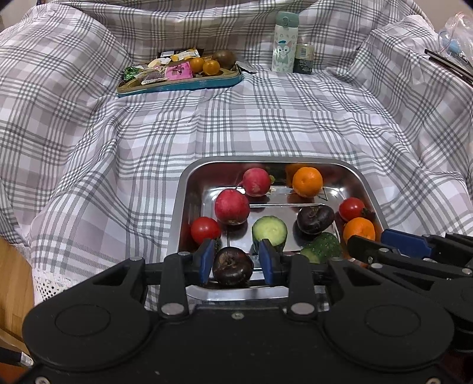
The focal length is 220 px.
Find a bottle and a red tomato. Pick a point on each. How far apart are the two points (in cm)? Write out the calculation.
Bottle: at (286, 27), depth ≈ 44.0 cm
Red tomato: at (204, 227), depth ≈ 22.6 cm
Gap in the image plane ≈ 48.9 cm
Depth gap = 44.0 − 22.6 = 21.4 cm
Distance = √(gap in the image plane² + depth gap²) = √(48.9² + 21.4²) = 53.4 cm
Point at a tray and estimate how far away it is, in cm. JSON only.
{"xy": [202, 180], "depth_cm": 28.8}
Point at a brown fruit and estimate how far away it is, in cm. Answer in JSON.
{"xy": [225, 58], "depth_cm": 45.9}
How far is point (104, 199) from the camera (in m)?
0.21
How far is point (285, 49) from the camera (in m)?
0.49
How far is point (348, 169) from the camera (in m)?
0.29
